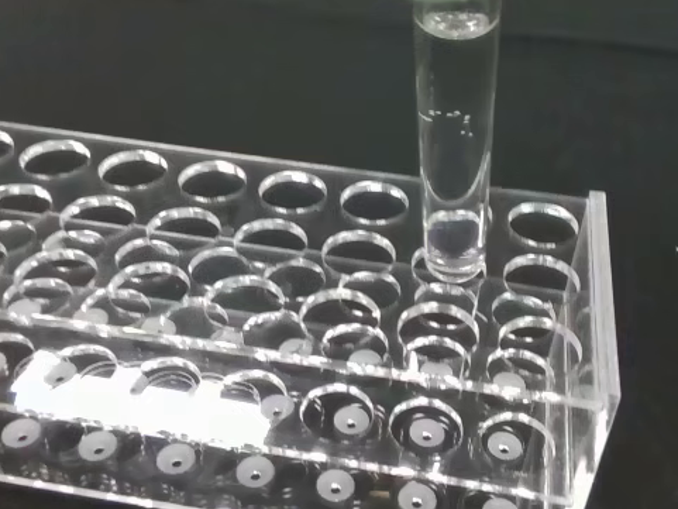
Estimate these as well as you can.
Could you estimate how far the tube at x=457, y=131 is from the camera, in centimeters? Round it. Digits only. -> 21
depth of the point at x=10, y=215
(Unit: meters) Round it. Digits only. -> 0.25
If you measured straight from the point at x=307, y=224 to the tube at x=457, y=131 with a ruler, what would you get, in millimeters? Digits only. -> 58
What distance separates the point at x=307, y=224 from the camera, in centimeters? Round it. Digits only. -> 25
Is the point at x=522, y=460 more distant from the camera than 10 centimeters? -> Yes.
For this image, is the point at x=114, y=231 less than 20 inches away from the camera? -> Yes.
